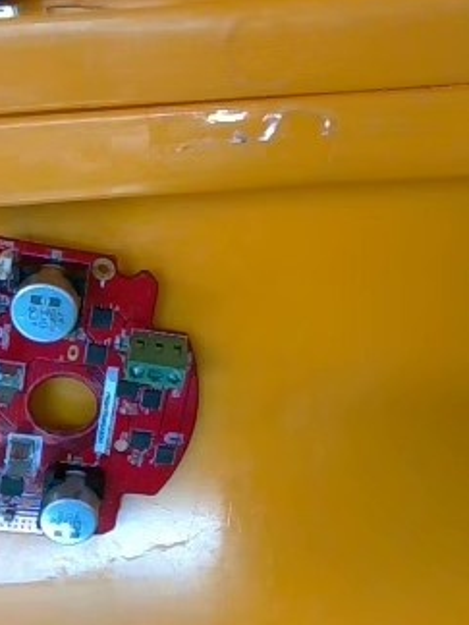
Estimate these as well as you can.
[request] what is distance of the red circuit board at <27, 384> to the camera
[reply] approx. 210 mm
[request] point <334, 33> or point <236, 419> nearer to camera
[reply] point <334, 33>
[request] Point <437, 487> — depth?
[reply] approx. 227 mm
